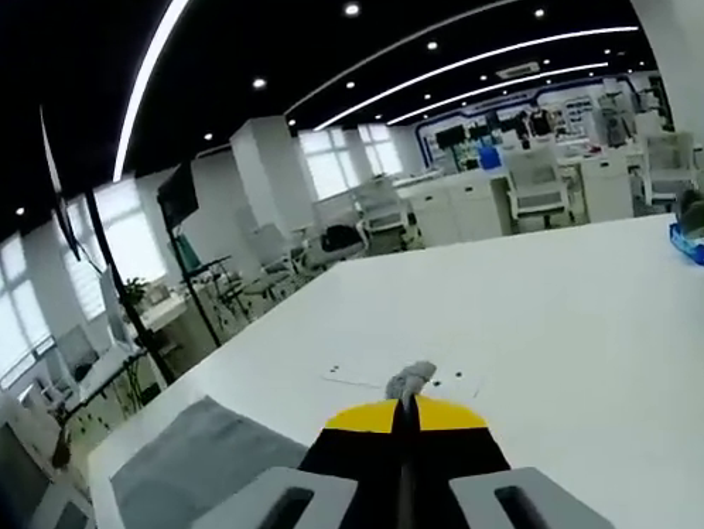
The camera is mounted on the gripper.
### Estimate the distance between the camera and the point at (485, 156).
2.93 meters.

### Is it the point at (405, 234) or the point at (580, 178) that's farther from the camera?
The farther one is the point at (405, 234).

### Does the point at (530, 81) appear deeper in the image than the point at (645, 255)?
Yes

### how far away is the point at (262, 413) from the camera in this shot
About 0.46 meters.

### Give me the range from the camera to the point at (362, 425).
It's about 0.08 meters away.

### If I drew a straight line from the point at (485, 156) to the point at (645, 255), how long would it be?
About 2.95 meters.

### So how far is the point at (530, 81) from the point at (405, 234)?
I get 5.01 meters.

